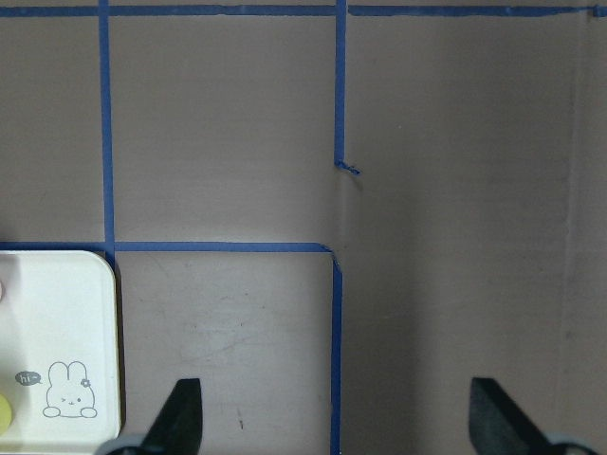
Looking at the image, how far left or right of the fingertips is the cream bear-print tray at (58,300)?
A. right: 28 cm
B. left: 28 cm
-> B
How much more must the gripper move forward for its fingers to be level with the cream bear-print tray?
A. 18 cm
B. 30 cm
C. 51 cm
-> B
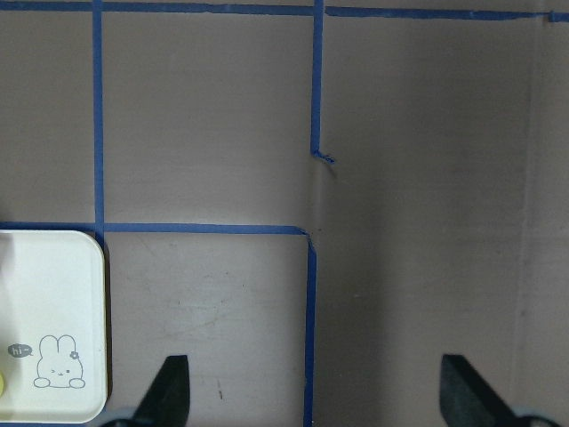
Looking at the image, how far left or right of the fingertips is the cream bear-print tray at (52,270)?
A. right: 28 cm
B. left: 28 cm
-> B
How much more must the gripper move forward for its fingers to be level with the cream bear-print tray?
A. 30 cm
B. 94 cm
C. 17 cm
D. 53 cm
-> A
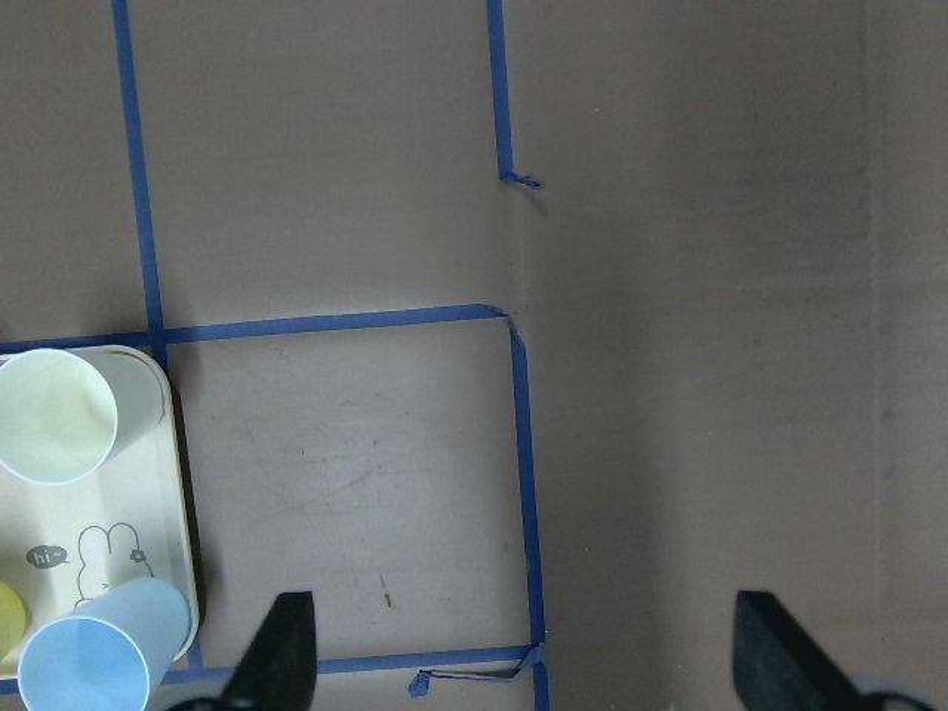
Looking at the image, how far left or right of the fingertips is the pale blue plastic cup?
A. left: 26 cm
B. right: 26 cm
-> A
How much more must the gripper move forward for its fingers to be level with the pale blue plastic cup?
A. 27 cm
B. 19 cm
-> A
